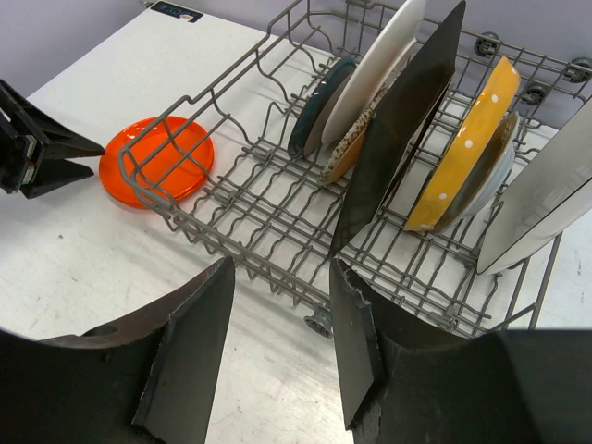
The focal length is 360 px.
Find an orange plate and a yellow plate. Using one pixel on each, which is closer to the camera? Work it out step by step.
Orange plate: at (186, 178), depth: about 47.7 cm
Yellow plate: at (490, 106), depth: about 29.2 cm
Depths: 29.2 < 47.7
Answer: yellow plate
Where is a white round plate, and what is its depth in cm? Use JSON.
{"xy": [395, 41], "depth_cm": 35.7}
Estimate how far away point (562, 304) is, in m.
0.395
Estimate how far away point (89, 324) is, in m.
0.392
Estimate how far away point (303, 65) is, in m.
0.612
